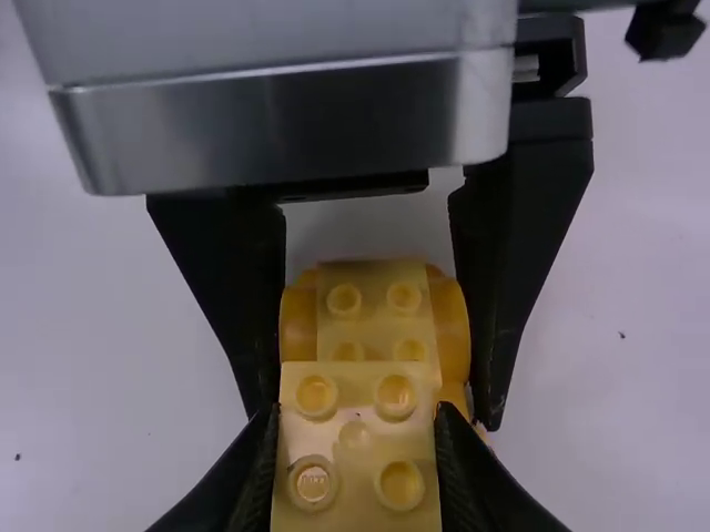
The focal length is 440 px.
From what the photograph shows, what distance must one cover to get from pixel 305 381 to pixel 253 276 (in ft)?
0.096

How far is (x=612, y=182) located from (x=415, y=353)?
0.139 m

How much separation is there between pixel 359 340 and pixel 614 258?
12.0 centimetres

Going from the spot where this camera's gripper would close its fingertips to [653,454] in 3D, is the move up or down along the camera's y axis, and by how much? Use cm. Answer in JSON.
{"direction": "down", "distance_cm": 2.3}

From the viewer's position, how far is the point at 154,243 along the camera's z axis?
18.0 cm

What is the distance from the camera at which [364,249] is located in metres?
0.175

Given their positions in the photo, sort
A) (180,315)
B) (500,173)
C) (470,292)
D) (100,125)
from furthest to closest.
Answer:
(180,315) > (470,292) > (500,173) > (100,125)

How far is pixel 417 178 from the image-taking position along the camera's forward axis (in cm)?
14.3

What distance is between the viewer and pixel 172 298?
167 millimetres

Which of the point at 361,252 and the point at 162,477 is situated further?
the point at 361,252

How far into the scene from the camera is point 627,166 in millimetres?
194

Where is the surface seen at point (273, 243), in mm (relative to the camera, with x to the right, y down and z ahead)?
(-24, -8, 125)

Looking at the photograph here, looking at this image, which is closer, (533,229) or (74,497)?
(533,229)

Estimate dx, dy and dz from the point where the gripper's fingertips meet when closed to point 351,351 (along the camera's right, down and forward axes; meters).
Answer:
(-0.002, -0.015, 0.014)

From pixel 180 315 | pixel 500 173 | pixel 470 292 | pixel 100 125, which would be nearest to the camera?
pixel 100 125

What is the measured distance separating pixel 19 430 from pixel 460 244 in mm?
157

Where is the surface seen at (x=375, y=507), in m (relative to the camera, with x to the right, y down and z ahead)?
(0.002, 0.031, 0.056)

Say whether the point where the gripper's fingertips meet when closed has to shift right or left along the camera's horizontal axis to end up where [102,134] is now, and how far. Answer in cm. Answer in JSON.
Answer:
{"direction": "left", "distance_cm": 3.4}

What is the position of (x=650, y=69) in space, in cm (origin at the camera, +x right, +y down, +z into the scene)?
(15.6, -10.7, 22.7)

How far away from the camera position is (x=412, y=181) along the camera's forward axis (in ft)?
0.469

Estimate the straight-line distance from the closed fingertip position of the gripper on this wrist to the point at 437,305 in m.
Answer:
0.042

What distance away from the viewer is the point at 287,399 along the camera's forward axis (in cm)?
9.1

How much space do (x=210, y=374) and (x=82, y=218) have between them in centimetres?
9.7

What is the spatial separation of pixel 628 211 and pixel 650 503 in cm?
11.2

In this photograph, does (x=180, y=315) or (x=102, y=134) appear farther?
(x=180, y=315)

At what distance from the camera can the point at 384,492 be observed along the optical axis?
0.059 meters

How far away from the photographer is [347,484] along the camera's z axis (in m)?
0.065
